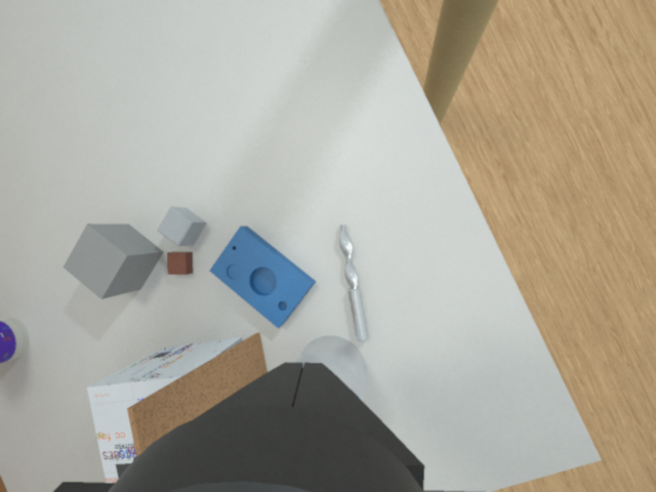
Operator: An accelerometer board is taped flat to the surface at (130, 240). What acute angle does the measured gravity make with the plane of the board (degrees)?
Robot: About 0 degrees.
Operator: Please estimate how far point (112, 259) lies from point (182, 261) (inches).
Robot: About 2.6 inches.
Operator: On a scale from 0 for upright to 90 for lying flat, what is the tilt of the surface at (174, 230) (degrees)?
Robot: About 90 degrees.
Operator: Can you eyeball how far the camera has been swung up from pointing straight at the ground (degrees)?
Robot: About 11 degrees.
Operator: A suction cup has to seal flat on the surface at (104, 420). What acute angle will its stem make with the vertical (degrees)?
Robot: About 0 degrees.
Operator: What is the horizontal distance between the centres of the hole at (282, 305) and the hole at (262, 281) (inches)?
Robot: About 1.3 inches.
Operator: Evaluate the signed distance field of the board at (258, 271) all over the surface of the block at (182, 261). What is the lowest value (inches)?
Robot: About 1.2 inches.
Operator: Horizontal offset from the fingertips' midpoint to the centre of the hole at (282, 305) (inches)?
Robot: About 3.0 inches.
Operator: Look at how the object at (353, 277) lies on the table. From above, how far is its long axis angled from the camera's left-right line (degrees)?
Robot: About 80 degrees.
